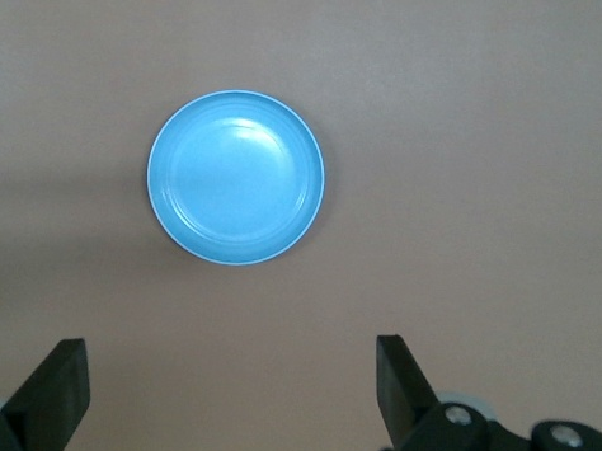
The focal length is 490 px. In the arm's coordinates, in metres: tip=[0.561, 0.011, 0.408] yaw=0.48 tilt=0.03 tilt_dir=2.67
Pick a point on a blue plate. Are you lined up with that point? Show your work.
Blue plate: pixel (235, 177)
Going straight down, the gripper lands at: (259, 185)
Gap right in the picture ≈ -0.028 m
Gap up in the picture ≈ 0.009 m
Picture right, in the arm's axes = (cos(yaw), sin(yaw)) = (cos(0.48), sin(0.48)) = (0.887, 0.462)
Picture up, in the arm's axes = (-sin(yaw), cos(yaw)) = (-0.462, 0.887)
Move = gap right · picture right + gap up · picture up = -0.028 · (0.887, 0.462) + 0.009 · (-0.462, 0.887) = (-0.029, -0.005) m
Goal = tip + move = (0.561, 0.011) + (-0.029, -0.005) = (0.532, 0.006) m
Length of the move = √((-0.029)² + (-0.005)²) = 0.029 m
Lined up (within 0.02 m)? 0.029 ≥ 0.02, so no
